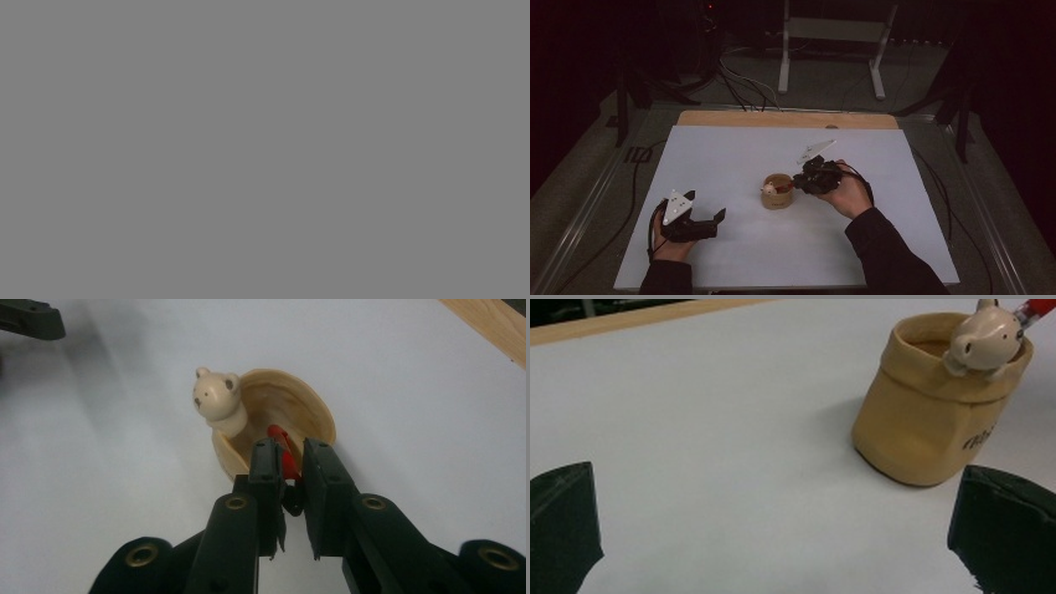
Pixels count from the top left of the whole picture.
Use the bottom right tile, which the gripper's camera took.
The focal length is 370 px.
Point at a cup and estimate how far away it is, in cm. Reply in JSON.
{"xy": [929, 420], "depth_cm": 19.4}
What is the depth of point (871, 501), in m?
0.21
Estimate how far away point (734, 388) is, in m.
0.30
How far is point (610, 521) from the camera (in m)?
0.20
